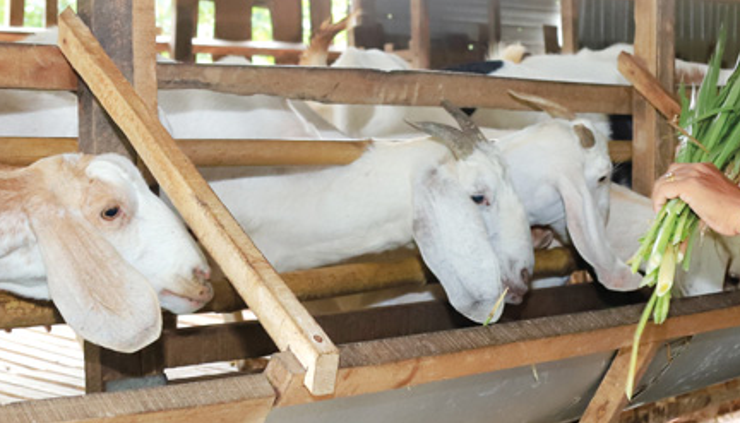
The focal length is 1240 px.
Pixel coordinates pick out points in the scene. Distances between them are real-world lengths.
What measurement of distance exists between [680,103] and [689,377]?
0.77 metres

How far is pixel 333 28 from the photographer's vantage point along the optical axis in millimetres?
6036

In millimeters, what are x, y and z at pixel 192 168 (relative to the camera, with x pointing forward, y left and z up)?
(2185, 303, 74)

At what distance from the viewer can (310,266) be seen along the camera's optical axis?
3.31 meters

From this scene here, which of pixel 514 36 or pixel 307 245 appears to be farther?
pixel 514 36

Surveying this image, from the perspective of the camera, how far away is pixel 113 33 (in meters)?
2.51

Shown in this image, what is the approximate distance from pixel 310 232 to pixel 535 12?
25.6 ft

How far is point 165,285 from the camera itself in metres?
2.48

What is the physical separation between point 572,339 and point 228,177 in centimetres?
122

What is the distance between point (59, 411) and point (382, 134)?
9.70 feet

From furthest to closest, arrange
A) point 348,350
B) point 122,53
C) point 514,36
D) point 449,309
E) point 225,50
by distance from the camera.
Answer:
point 514,36 → point 225,50 → point 449,309 → point 122,53 → point 348,350

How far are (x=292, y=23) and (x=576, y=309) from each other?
5.26 meters

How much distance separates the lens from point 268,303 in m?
1.96

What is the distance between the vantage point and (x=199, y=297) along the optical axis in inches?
98.0

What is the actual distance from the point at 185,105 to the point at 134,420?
204cm

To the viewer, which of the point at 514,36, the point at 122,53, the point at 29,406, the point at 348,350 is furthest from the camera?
the point at 514,36

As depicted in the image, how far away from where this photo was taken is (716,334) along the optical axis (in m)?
3.25

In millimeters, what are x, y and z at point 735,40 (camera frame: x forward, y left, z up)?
(10027, -3019, 1418)

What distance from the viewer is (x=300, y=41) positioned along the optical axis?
8162mm

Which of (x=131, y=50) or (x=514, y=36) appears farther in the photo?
(x=514, y=36)

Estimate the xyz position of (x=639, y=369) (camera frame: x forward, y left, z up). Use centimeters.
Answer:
(289, -64, -37)

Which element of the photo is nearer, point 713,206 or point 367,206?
point 713,206

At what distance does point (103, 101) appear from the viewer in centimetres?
235
